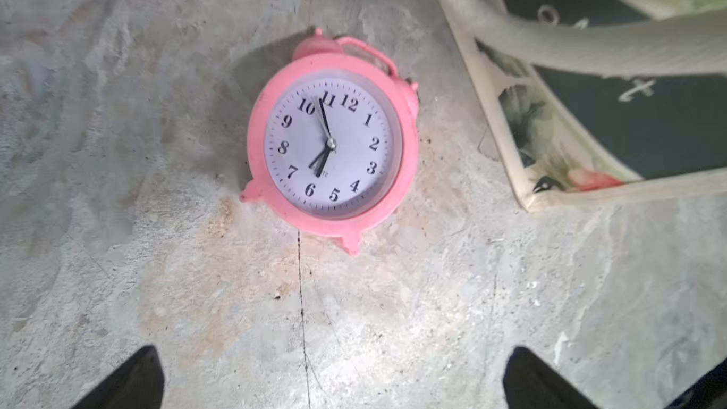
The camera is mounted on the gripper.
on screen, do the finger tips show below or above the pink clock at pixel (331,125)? below
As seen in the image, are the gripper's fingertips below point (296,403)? no
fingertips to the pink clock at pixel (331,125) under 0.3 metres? yes
